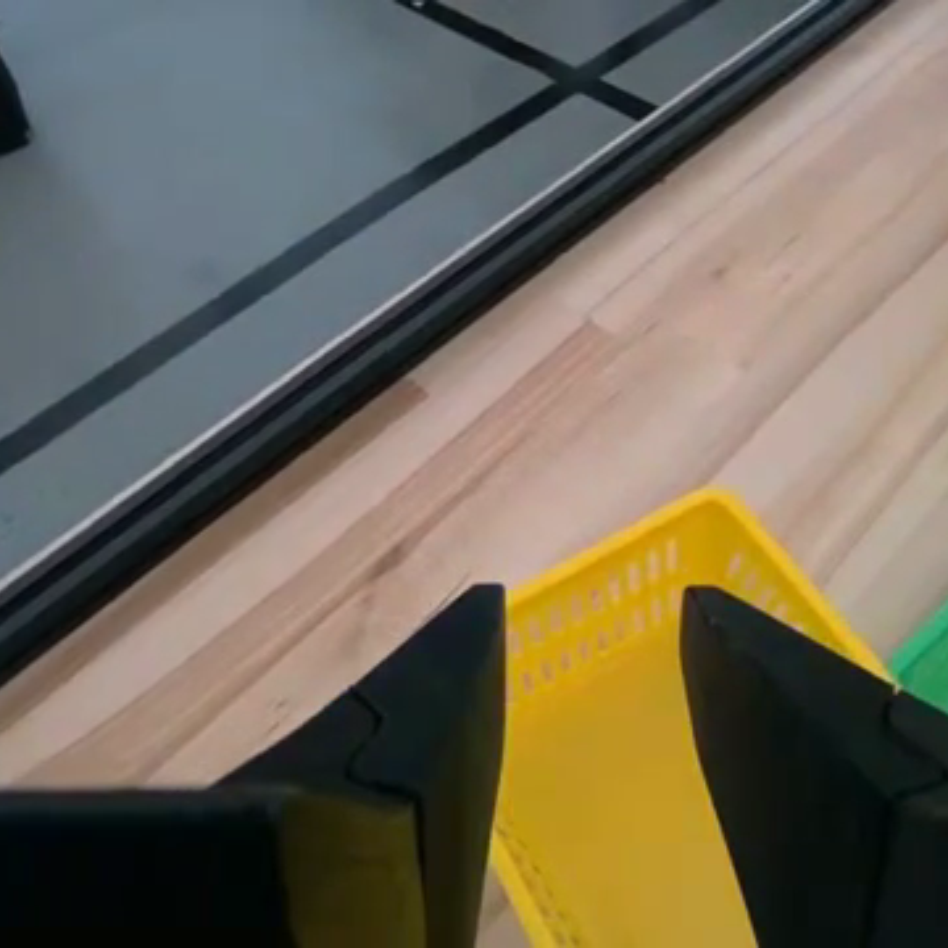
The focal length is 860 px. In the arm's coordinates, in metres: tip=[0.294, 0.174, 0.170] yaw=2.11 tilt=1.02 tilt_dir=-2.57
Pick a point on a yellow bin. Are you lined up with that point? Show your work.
Yellow bin: pixel (609, 857)
Where the gripper would land if it went straight down: (587, 921)
Gap right in the image ≈ 0.007 m
Gap up in the image ≈ 0.018 m
Image right, in the arm's axes = (cos(yaw), sin(yaw)) = (cos(2.11), sin(2.11)) = (-0.513, 0.858)
Image up, in the arm's axes = (-sin(yaw), cos(yaw)) = (-0.858, -0.513)
Move = gap right × image right + gap up × image up = 0.007 × (-0.513, 0.858) + 0.018 × (-0.858, -0.513) = (-0.019, -0.003) m
Goal = tip + move = (0.294, 0.174) + (-0.019, -0.003) = (0.275, 0.171) m
Distance to move = √((-0.019)² + (-0.003)²) = 0.019 m
Lined up (within 0.02 m)? 0.019 < 0.02, so yes
